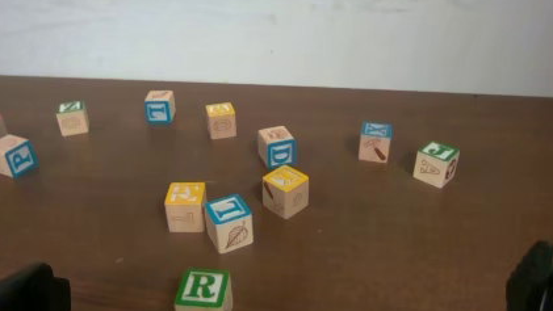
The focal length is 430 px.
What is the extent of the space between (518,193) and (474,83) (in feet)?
0.775

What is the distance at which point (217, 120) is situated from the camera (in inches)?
19.06

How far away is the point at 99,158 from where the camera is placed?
463 mm

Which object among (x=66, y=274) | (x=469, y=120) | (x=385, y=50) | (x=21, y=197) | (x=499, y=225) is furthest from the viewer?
(x=385, y=50)

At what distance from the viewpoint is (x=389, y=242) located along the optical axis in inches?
13.90

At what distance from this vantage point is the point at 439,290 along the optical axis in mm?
311

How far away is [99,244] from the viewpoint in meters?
0.351

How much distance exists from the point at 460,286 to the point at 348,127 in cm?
24.4

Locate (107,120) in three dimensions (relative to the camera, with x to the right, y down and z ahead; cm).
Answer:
(-21.7, -4.6, 53.8)

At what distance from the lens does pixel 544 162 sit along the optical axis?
0.451 metres

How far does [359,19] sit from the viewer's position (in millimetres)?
564

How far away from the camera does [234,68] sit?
2.044 feet

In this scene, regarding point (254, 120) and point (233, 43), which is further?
point (233, 43)

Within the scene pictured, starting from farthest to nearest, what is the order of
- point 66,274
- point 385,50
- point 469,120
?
point 385,50
point 469,120
point 66,274

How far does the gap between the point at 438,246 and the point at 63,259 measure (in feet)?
0.980

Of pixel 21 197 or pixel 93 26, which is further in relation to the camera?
pixel 93 26

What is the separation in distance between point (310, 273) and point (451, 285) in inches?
4.00

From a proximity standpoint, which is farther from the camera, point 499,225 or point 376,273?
point 499,225

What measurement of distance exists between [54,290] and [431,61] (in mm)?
579

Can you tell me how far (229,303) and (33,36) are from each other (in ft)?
1.832

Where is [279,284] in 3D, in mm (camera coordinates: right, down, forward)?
(2, 94, 316)

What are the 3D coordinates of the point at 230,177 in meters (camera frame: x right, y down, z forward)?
(-0.046, 0.022, 0.430)

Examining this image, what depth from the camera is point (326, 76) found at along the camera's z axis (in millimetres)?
613
